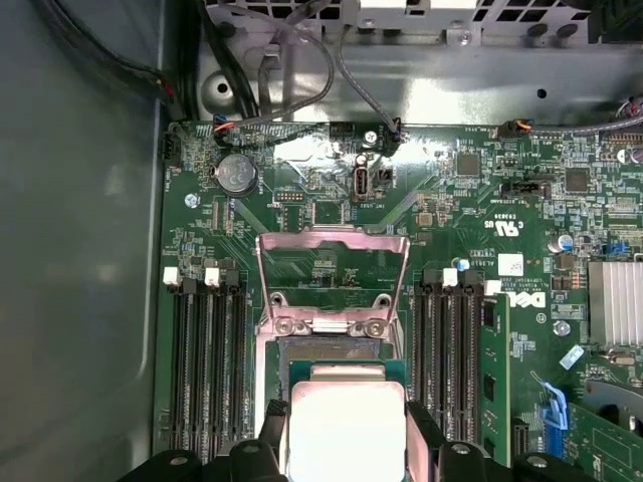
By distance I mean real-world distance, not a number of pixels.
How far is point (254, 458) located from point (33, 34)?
0.14 m

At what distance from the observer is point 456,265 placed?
0.672 feet

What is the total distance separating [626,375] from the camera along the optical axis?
20.3 cm

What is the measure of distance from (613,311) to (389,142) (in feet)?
0.46

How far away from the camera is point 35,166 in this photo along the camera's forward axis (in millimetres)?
122

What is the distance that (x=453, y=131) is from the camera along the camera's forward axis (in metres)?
0.21

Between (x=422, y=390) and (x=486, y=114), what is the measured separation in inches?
6.19

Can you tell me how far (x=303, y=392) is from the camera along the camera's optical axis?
14.2cm

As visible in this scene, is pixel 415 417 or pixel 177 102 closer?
pixel 415 417

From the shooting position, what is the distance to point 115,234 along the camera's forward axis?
0.560 ft

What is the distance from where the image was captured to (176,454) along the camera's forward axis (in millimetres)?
101

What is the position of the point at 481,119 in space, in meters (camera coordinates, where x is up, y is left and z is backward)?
(0.072, -0.092, -0.227)

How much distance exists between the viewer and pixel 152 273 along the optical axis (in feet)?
0.67

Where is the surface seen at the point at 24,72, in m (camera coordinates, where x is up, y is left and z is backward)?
(0.051, 0.088, -0.116)

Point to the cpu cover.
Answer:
(332, 241)

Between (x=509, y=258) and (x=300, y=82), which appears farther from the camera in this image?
(x=300, y=82)

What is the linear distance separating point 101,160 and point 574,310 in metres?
0.23

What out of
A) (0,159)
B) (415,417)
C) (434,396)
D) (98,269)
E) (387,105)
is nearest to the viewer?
(0,159)
